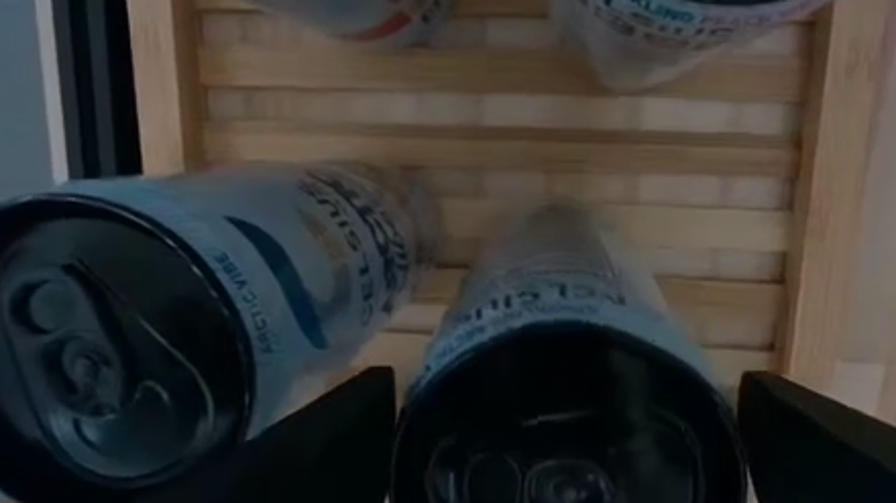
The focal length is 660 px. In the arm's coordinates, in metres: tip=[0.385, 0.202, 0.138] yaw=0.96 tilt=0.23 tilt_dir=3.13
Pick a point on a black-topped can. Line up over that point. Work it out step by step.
Black-topped can: pixel (565, 473)
Going straight down, the gripper lands at: (586, 406)
Gap right in the image ≈ -0.003 m
Gap up in the image ≈ -0.007 m
Image right, in the arm's axes = (cos(yaw), sin(yaw)) = (cos(0.96), sin(0.96)) = (0.574, 0.819)
Image up, in the arm's axes = (-sin(yaw), cos(yaw)) = (-0.819, 0.574)
Move = gap right × image right + gap up × image up = -0.003 × (0.574, 0.819) + (-0.007) × (-0.819, 0.574) = (0.004, -0.006) m
Goal = tip + move = (0.385, 0.202) + (0.004, -0.006) = (0.389, 0.196) m
Length of the move = √(0.004² + (-0.006)²) = 0.007 m
Lined up before the move (within 0.02 m)? 0.007 < 0.02, so yes
